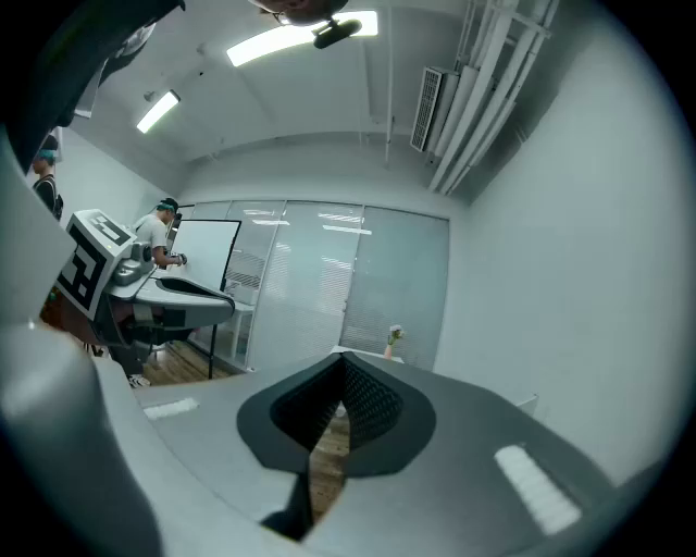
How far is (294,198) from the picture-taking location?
6.691ft

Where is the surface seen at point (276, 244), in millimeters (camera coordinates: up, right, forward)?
(382, -885, 1954)

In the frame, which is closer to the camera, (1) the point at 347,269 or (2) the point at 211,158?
(1) the point at 347,269

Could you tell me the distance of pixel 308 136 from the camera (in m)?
2.249

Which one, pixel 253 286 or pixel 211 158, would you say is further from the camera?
pixel 211 158

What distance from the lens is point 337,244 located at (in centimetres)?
186.3

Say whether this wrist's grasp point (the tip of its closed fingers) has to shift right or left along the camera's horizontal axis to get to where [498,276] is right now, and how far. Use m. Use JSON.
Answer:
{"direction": "right", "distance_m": 1.254}

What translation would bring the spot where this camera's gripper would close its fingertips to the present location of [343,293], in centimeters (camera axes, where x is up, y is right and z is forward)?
(-14.8, -3.5, 164.2)

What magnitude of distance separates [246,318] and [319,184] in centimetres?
198.9

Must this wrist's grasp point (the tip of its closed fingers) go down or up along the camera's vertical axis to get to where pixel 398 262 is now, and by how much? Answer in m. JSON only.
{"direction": "up", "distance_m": 0.182}

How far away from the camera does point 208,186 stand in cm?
238.9

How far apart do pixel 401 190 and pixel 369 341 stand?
183.2 cm

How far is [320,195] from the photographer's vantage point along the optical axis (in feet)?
6.572

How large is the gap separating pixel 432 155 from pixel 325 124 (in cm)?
149.9

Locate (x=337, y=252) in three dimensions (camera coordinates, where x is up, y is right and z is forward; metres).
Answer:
(0.246, -0.106, 1.842)

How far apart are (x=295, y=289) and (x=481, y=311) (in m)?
1.896

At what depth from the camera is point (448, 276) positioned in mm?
1628

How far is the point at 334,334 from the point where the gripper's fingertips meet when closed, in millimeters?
1678

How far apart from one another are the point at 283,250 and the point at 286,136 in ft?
7.194

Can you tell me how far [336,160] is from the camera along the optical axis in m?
2.079

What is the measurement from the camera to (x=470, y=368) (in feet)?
3.617

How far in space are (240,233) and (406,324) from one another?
2.444 metres

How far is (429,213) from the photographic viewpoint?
178.2cm

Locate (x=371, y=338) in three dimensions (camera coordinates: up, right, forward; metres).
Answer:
(-0.673, 0.255, 1.632)
